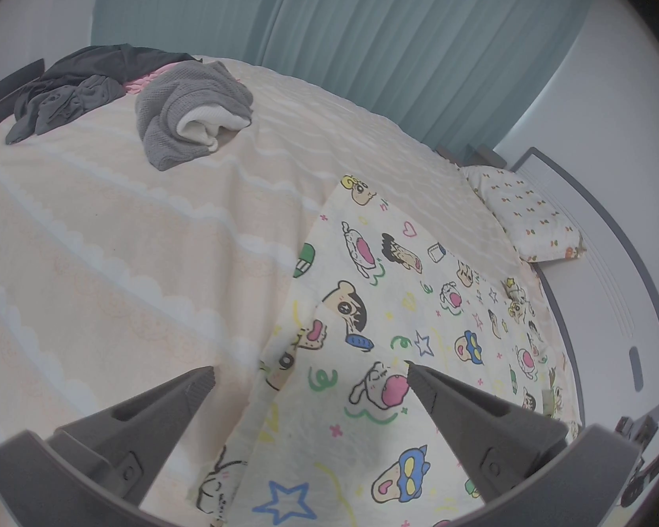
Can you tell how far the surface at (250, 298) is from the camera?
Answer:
129 millimetres
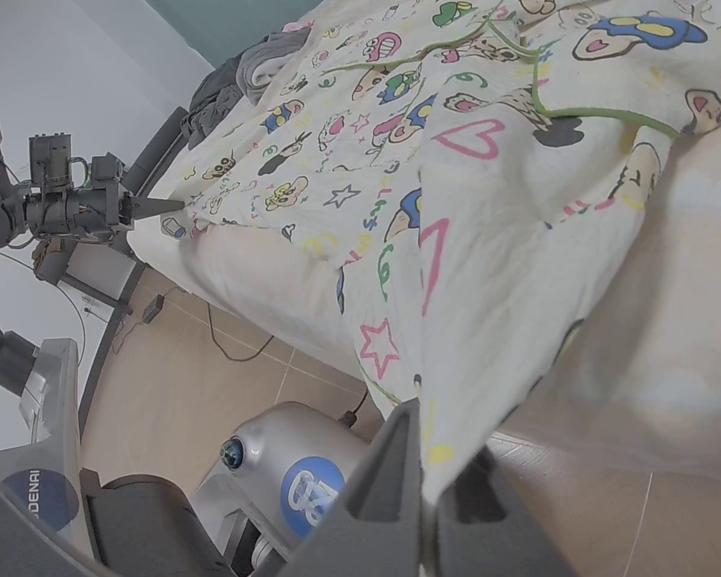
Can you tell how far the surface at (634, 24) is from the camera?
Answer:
64 millimetres
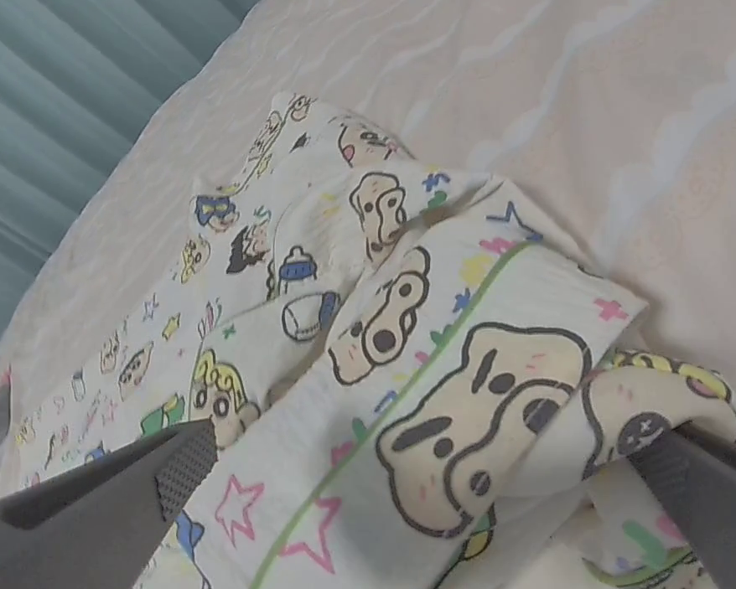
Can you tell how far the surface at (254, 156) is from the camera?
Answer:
378 millimetres
